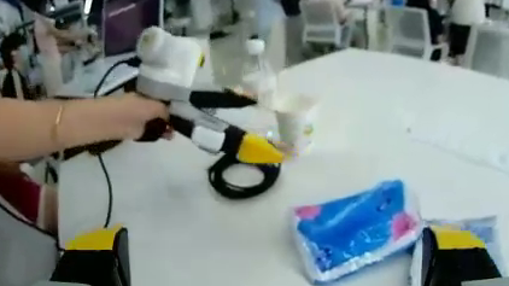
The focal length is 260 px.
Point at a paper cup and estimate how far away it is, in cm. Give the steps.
Position in the image: (296, 109)
Edges: (296, 94), (296, 155)
Size in pixels = 155 - 94 = 61 px
Real size ≈ 10.0 cm
Depth = focal length * real size / size in pixels = 260 * 10.0 / 61 = 42.6 cm
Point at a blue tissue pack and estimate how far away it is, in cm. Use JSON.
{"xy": [346, 233], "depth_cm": 24.1}
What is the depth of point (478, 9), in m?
1.56
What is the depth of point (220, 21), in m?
4.89
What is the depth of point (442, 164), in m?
0.33
